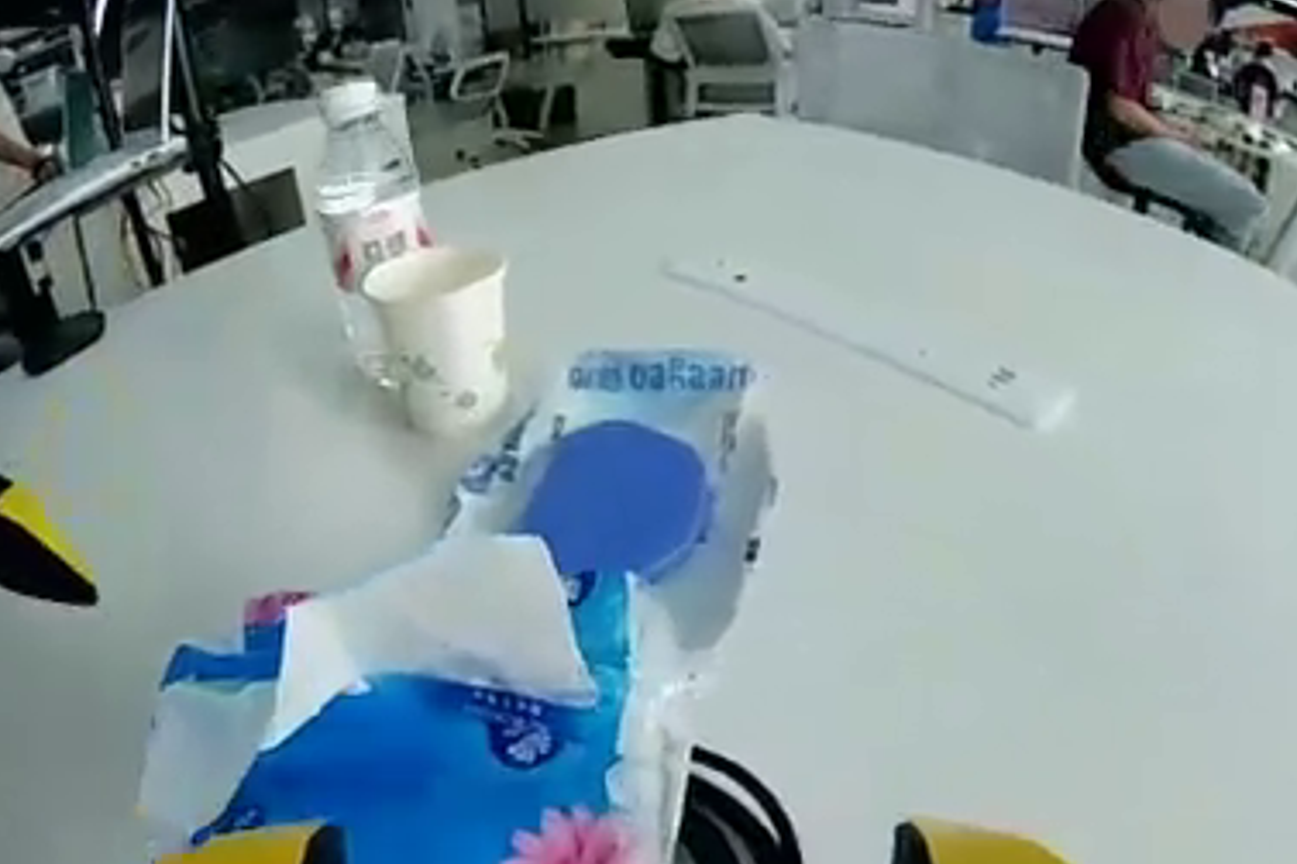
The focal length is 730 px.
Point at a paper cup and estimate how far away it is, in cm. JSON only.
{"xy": [452, 349], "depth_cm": 33.0}
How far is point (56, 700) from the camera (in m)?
0.245
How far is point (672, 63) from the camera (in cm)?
276.3
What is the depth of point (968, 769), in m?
0.203
